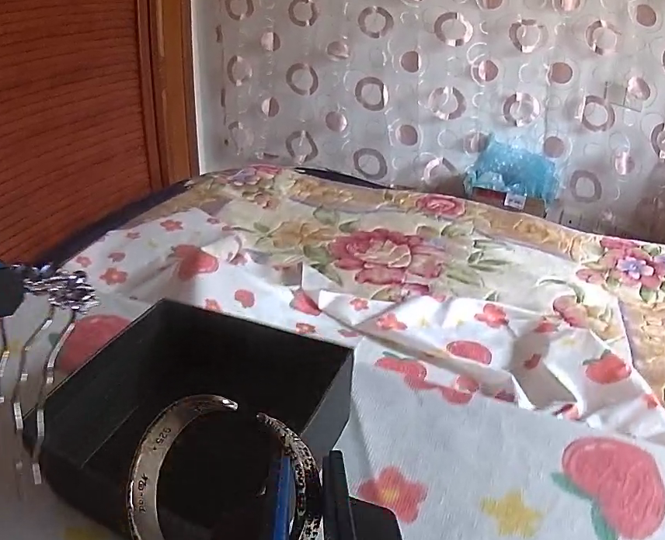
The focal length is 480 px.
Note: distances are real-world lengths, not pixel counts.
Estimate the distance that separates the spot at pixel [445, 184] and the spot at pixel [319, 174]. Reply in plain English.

The distance from the spot at pixel [445, 184] to the spot at pixel [319, 174] is 745 mm.

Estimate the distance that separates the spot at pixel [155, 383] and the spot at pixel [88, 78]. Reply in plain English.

The distance from the spot at pixel [155, 383] to the spot at pixel [88, 78] is 1060 mm.

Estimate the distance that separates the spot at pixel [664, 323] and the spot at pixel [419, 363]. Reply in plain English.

The distance from the spot at pixel [664, 323] to the spot at pixel [419, 363] is 639 mm.

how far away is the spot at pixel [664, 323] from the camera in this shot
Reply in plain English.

The spot at pixel [664, 323] lies at roughly 889 mm from the camera.

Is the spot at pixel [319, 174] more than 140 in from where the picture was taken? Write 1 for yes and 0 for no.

0

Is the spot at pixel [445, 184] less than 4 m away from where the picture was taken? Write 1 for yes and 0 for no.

1

